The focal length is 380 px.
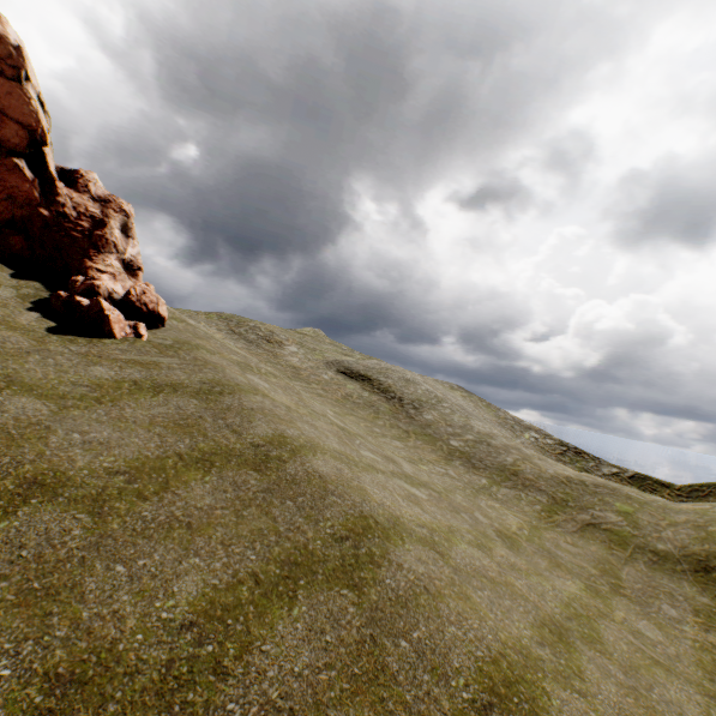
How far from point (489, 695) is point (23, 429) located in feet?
29.1

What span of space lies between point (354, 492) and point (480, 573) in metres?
3.56

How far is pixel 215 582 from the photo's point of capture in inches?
230

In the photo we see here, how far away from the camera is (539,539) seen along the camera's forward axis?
16272mm

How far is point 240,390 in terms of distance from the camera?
38.6ft

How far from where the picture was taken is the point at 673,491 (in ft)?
125

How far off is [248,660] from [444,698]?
2.73 metres

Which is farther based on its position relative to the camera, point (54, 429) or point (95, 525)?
point (54, 429)

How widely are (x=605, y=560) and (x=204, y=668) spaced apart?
16954 millimetres

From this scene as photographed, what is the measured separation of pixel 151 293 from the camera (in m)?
13.8

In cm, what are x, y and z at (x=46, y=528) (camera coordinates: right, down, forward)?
(-452, 247, 567)

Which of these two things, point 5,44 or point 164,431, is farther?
point 5,44

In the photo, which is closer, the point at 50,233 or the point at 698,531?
the point at 50,233

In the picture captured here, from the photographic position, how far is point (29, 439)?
22.7 ft

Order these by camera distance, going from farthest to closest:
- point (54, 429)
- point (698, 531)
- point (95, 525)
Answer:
1. point (698, 531)
2. point (54, 429)
3. point (95, 525)

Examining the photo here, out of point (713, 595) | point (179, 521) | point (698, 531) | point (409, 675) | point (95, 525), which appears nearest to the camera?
point (409, 675)

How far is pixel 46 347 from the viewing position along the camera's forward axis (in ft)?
32.6

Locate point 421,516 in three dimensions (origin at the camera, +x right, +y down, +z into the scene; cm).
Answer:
(174, 432, 1058)

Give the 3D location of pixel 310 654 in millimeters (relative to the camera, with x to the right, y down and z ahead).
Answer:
(-650, 4024, 5329)

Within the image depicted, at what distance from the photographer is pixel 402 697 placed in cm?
521

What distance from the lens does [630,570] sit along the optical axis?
1565cm

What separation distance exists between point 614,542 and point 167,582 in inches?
774

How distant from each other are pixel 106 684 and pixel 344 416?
19736mm
